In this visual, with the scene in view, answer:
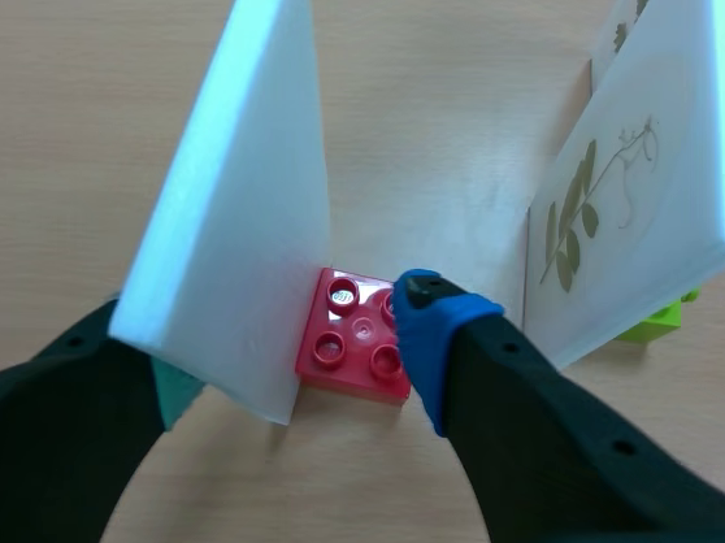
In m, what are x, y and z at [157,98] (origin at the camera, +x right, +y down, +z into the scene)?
(-0.084, -0.071, 0.207)

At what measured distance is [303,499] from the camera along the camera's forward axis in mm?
148

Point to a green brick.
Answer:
(660, 321)

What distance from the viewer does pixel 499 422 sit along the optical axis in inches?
2.83

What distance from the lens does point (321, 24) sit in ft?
0.711

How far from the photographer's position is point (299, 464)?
0.498ft

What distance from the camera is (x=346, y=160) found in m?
0.190

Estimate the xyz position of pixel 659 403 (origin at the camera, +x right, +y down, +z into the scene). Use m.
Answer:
(0.090, 0.040, 0.153)

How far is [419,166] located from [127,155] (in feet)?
0.371

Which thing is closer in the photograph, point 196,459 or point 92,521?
point 92,521

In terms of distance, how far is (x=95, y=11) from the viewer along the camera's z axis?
0.747ft

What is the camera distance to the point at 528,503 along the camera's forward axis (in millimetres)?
65

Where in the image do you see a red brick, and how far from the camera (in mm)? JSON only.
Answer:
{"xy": [355, 337], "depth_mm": 155}

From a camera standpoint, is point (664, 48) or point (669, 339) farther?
point (669, 339)

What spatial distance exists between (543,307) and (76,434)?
0.386 feet

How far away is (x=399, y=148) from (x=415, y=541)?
0.432 feet

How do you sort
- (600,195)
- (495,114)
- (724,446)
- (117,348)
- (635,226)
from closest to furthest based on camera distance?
(117,348) → (635,226) → (600,195) → (724,446) → (495,114)

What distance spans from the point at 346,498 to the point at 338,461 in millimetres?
10

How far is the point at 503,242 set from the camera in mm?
175
